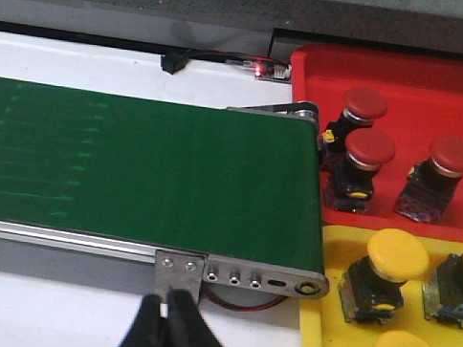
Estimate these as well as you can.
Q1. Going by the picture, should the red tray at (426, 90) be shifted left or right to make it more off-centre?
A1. right

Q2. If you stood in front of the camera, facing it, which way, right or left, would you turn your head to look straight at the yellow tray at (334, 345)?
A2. left

